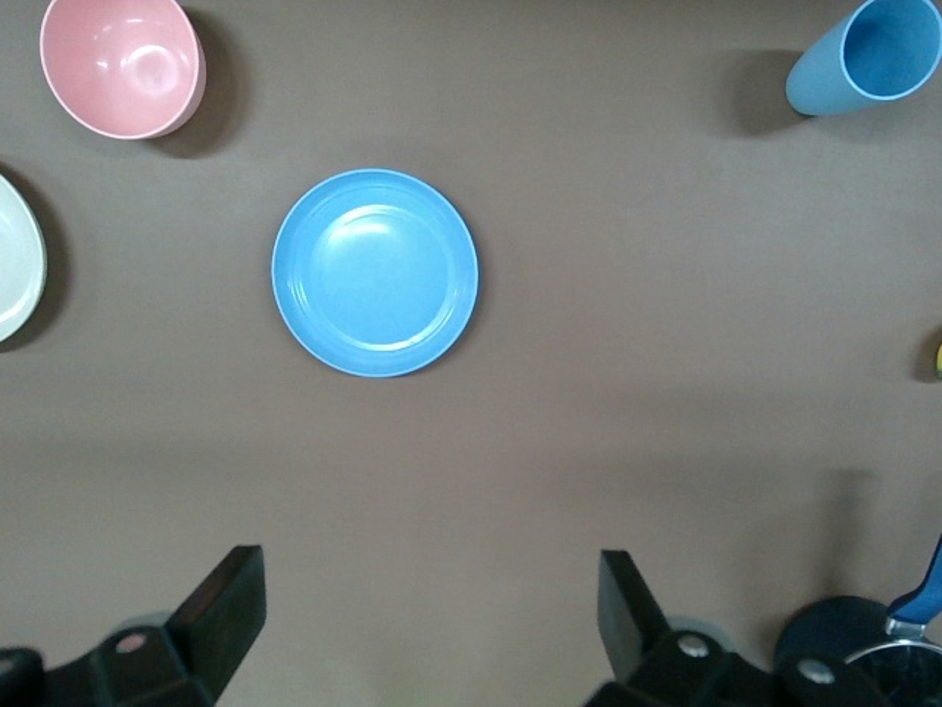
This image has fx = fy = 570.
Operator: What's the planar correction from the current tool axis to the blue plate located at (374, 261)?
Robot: 8.4 centimetres left, 10.6 centimetres up.
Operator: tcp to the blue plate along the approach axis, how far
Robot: 41.3 centimetres.
